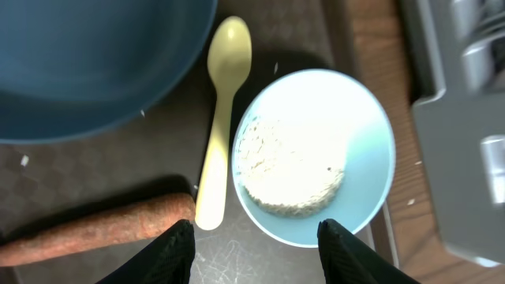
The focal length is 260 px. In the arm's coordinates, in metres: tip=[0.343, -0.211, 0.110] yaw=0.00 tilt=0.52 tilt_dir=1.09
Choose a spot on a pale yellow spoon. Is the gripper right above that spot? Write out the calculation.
Pale yellow spoon: pixel (221, 118)
Spot straight below the gripper: (218, 187)
Gap right in the picture ≈ 0.002 m
Gap up in the picture ≈ 0.052 m
Picture right, in the arm's axes = (cos(yaw), sin(yaw)) = (cos(0.00), sin(0.00)) = (1.000, 0.000)
Picture up, in the arm's axes = (-sin(yaw), cos(yaw)) = (0.000, 1.000)
Move = gap right × picture right + gap up × picture up = 0.002 × (1.000, 0.000) + 0.052 × (0.000, 1.000) = (0.002, 0.052) m
Goal = tip + move = (0.343, -0.211) + (0.002, 0.052) = (0.345, -0.159) m
Length of the move = √(0.002² + 0.052²) = 0.052 m
Lined up (within 0.02 m)? 0.052 ≥ 0.02, so no
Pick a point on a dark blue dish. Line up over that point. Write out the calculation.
Dark blue dish: pixel (87, 63)
Spot straight below the gripper: (218, 187)
Gap right in the picture ≈ -0.092 m
Gap up in the picture ≈ 0.089 m
Picture right, in the arm's axes = (cos(yaw), sin(yaw)) = (cos(0.00), sin(0.00)) = (1.000, 0.000)
Picture up, in the arm's axes = (-sin(yaw), cos(yaw)) = (0.000, 1.000)
Move = gap right × picture right + gap up × picture up = -0.092 × (1.000, 0.000) + 0.089 × (0.000, 1.000) = (-0.092, 0.089) m
Goal = tip + move = (0.343, -0.211) + (-0.092, 0.089) = (0.251, -0.122) m
Length of the move = √((-0.092)² + 0.089²) = 0.128 m
Lined up before moving (within 0.02 m)? 0.128 ≥ 0.02, so no
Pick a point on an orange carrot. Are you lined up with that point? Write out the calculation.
Orange carrot: pixel (95, 229)
Spot straight below the gripper: (218, 187)
Gap right in the picture ≈ -0.081 m
Gap up in the picture ≈ -0.024 m
Picture right, in the arm's axes = (cos(yaw), sin(yaw)) = (cos(0.00), sin(0.00)) = (1.000, 0.000)
Picture up, in the arm's axes = (-sin(yaw), cos(yaw)) = (0.000, 1.000)
Move = gap right × picture right + gap up × picture up = -0.081 × (1.000, 0.000) + (-0.024) × (0.000, 1.000) = (-0.081, -0.024) m
Goal = tip + move = (0.343, -0.211) + (-0.081, -0.024) = (0.262, -0.235) m
Length of the move = √((-0.081)² + (-0.024)²) = 0.084 m
Lined up (within 0.02 m)? 0.084 ≥ 0.02, so no
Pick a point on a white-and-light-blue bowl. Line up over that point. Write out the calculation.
White-and-light-blue bowl: pixel (371, 142)
Spot straight below the gripper: (218, 187)
Gap right in the picture ≈ 0.113 m
Gap up in the picture ≈ 0.035 m
Picture right, in the arm's axes = (cos(yaw), sin(yaw)) = (cos(0.00), sin(0.00)) = (1.000, 0.000)
Picture up, in the arm's axes = (-sin(yaw), cos(yaw)) = (0.000, 1.000)
Move = gap right × picture right + gap up × picture up = 0.113 × (1.000, 0.000) + 0.035 × (0.000, 1.000) = (0.113, 0.035) m
Goal = tip + move = (0.343, -0.211) + (0.113, 0.035) = (0.456, -0.176) m
Length of the move = √(0.113² + 0.035²) = 0.118 m
Lined up before moving (within 0.02 m)? 0.118 ≥ 0.02, so no
